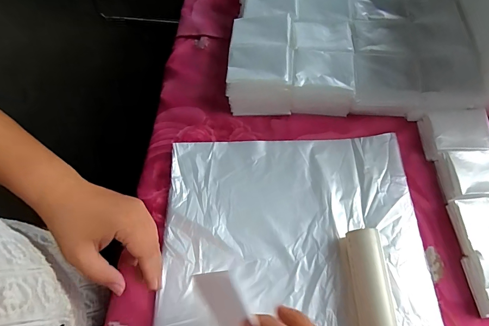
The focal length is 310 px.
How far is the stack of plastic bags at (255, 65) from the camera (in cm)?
48.7
